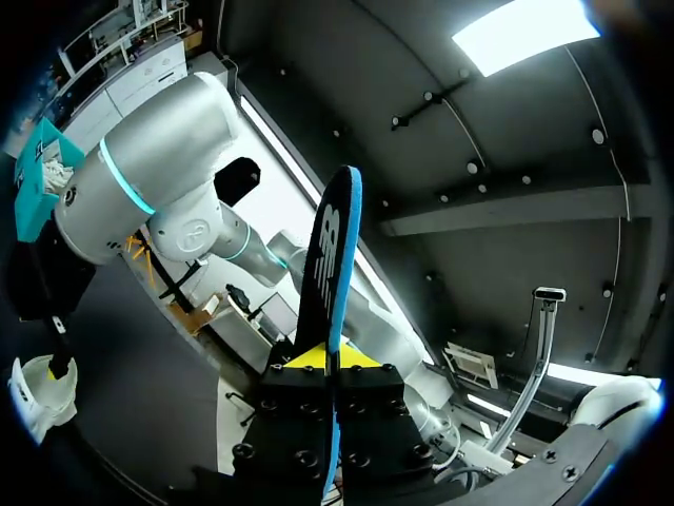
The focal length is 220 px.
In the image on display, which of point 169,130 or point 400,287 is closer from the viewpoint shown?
point 169,130

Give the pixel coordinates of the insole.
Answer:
(329, 274)

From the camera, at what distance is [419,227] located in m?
2.62

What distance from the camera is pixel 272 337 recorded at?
9.014 feet

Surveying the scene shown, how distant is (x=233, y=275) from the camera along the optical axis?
285.1cm

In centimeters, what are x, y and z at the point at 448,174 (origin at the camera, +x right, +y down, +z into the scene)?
(125.5, -93.4, 212.6)

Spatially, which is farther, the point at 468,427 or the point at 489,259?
the point at 468,427

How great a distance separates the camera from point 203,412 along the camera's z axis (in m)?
0.46

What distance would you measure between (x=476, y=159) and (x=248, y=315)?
122.31 inches

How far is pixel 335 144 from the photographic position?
3.06m

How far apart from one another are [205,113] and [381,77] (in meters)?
2.68

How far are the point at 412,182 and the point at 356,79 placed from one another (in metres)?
1.55

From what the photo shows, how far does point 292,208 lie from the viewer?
3247 millimetres

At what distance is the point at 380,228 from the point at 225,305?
2.45 meters

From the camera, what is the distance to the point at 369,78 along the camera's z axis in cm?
199.0

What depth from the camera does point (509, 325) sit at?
244.9cm

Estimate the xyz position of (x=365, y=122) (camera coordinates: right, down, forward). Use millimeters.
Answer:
(409, -1801, 2550)

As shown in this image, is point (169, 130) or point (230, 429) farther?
point (230, 429)
